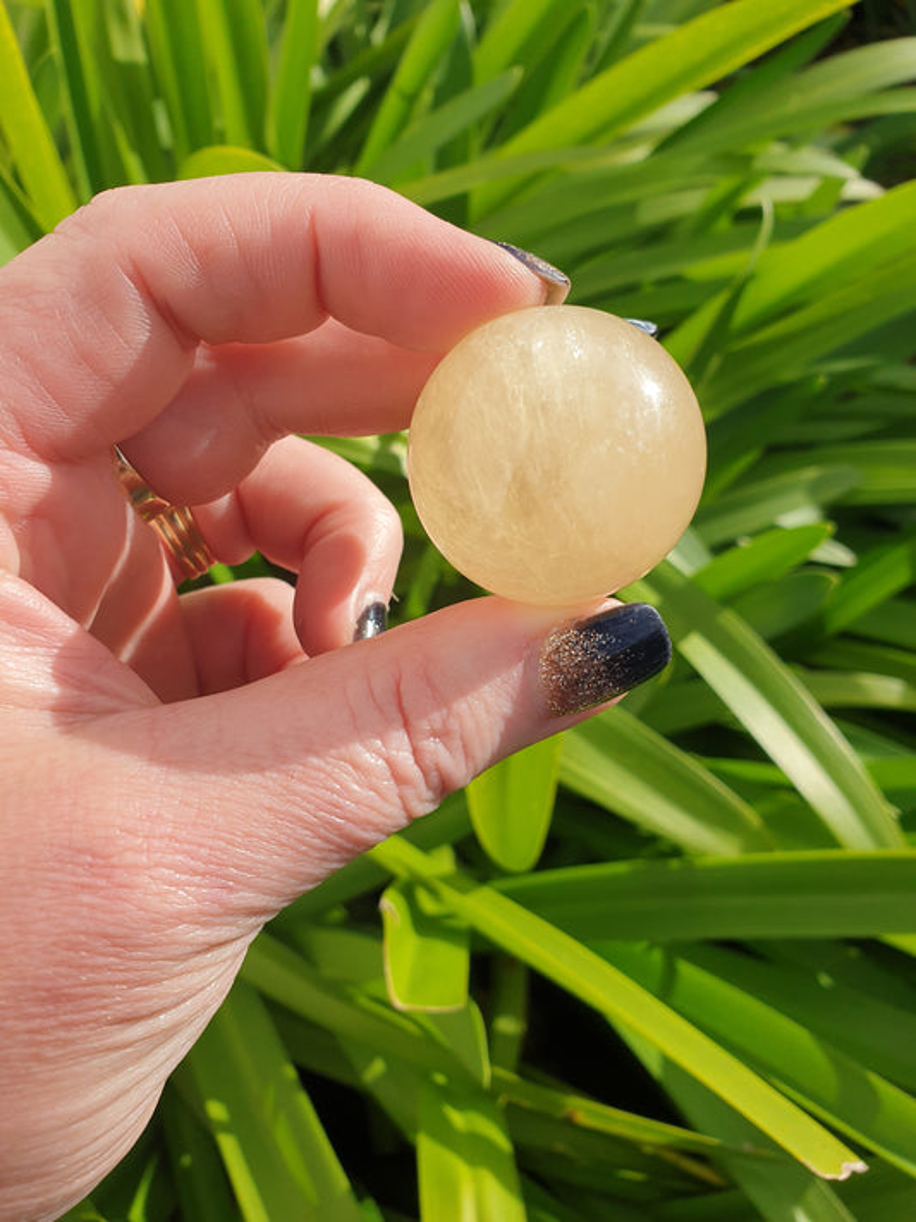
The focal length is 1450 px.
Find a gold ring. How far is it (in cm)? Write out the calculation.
Position in the image: (167, 521)
Endpoints: (116, 446), (205, 571)
Apparent size = sqrt((205 - 116)^2 + (571 - 446)^2) = 153 px
Real size: about 2.3 cm
Depth = focal length * real size / apparent size = 1450 * 2.3 / 153 = 21.8 cm
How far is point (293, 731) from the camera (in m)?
0.156
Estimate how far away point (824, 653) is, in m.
0.273
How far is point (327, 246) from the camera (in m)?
0.190
